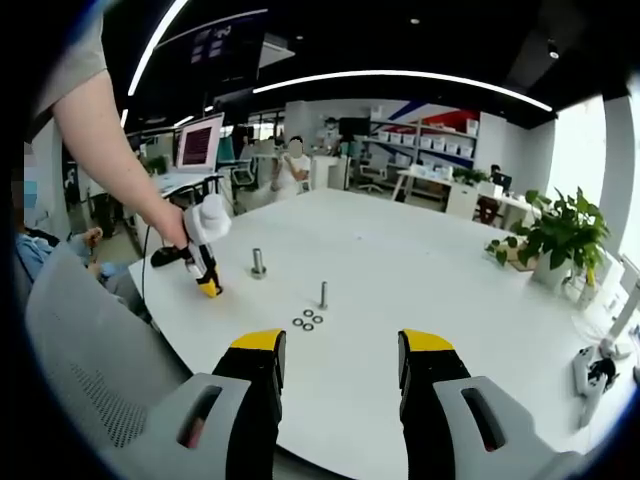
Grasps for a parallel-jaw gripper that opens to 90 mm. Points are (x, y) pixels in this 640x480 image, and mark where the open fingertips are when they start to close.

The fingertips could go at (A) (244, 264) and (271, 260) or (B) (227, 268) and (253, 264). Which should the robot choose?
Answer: A

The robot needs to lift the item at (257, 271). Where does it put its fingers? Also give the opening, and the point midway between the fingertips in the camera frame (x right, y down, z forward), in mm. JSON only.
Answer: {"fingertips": [[246, 261], [270, 262]], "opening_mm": 55, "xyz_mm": [-165, 49, 434]}

